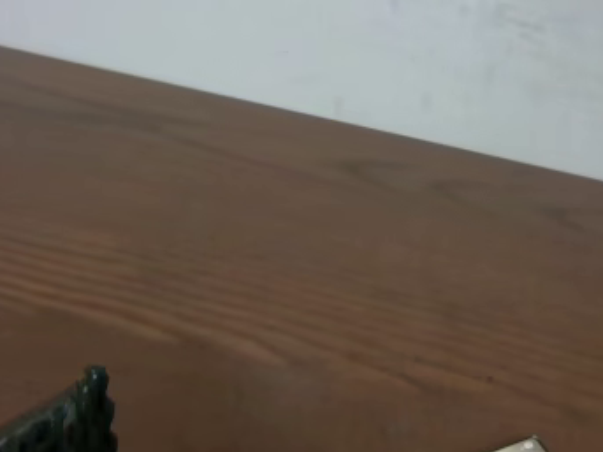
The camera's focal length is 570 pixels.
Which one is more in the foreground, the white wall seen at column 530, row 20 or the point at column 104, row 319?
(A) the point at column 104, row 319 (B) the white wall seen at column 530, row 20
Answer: (A) the point at column 104, row 319
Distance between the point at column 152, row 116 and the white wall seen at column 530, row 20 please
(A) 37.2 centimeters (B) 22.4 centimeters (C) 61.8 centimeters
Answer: (A) 37.2 centimeters
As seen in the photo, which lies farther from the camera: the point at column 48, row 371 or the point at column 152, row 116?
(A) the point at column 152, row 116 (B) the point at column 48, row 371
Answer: (A) the point at column 152, row 116
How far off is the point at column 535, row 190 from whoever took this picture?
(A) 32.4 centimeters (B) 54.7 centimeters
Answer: (B) 54.7 centimeters
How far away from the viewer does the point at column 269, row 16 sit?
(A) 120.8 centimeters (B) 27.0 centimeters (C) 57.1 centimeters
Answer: (C) 57.1 centimeters
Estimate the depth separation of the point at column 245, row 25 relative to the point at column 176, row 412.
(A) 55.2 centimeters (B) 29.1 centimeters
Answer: (B) 29.1 centimeters
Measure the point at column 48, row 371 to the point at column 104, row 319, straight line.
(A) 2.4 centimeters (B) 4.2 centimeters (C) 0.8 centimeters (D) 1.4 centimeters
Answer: (B) 4.2 centimeters
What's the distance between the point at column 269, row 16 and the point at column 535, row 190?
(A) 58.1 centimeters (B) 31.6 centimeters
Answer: (B) 31.6 centimeters
